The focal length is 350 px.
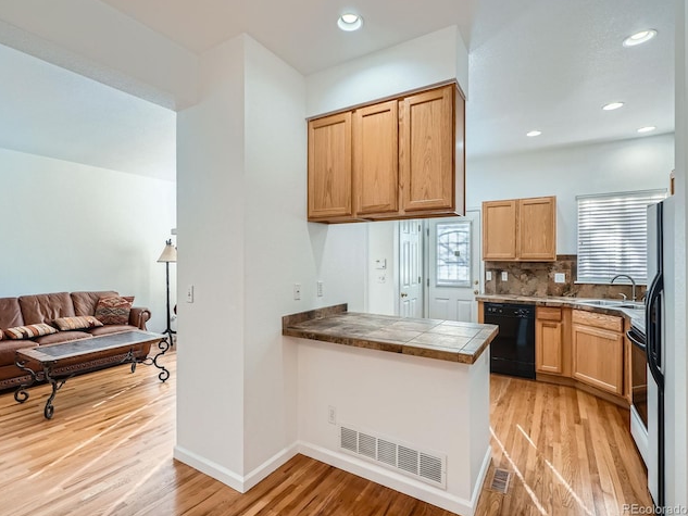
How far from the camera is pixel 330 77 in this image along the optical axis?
250cm

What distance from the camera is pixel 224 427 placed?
2.20 meters

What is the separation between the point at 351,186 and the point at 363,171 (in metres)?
0.13

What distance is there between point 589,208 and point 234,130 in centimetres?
423

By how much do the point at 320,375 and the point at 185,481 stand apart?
1048 mm

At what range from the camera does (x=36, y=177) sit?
4680mm

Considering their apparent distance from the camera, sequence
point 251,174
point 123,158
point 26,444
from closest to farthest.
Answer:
point 251,174
point 26,444
point 123,158

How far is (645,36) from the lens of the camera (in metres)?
2.18

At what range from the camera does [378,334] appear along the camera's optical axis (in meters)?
2.23

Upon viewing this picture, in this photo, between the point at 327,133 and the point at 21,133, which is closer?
the point at 327,133

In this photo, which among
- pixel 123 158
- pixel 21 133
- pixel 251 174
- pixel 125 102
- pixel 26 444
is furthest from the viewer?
pixel 123 158

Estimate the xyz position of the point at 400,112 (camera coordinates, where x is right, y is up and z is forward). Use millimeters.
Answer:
(366, 944, 2242)

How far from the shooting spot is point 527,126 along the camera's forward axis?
3.70m

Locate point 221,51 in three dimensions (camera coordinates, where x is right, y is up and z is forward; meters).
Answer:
(-0.79, 1.33, 2.23)

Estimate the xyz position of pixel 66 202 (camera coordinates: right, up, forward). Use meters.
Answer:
(-3.97, 0.79, 4.97)

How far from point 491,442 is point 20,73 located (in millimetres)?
4570

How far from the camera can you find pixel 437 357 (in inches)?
73.1

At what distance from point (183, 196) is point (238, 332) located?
3.48 ft

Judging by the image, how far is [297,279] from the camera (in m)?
2.54

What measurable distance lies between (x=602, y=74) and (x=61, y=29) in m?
3.53

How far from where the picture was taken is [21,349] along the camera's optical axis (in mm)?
3706

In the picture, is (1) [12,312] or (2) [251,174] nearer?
(2) [251,174]

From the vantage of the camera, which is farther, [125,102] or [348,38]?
[125,102]
